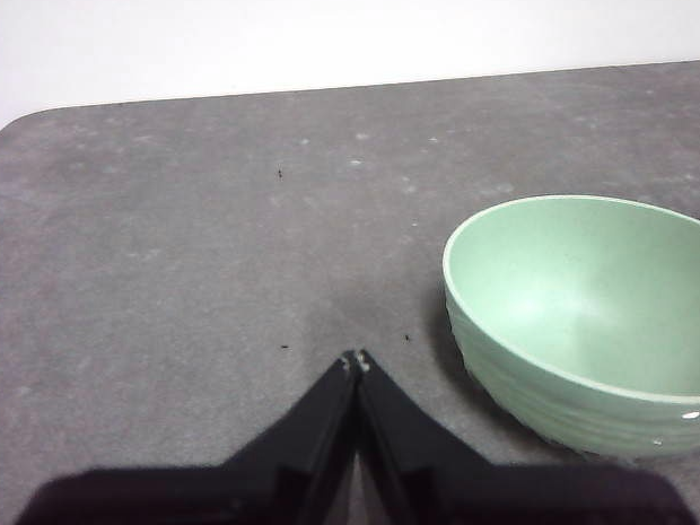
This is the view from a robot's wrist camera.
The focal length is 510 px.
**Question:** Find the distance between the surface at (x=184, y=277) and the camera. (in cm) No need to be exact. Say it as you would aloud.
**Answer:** Thirty-six centimetres.

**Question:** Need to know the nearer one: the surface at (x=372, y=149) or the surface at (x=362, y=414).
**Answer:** The surface at (x=362, y=414).

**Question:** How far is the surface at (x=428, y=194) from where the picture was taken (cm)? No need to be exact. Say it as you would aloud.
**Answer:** Forty-five centimetres.

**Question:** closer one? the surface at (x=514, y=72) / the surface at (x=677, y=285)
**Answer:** The surface at (x=677, y=285).

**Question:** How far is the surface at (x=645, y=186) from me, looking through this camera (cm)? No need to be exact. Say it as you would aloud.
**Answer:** Forty-five centimetres.

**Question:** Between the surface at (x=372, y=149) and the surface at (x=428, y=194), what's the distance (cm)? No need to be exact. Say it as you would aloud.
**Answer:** Twelve centimetres.

